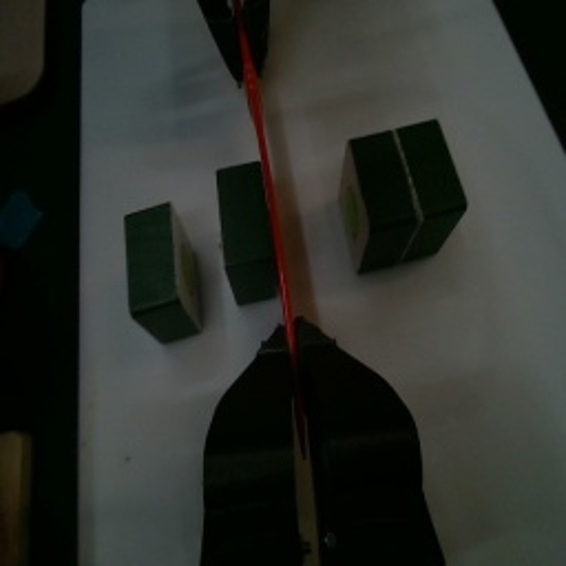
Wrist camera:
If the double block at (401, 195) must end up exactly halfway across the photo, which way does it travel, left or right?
left
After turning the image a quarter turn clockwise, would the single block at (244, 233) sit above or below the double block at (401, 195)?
above
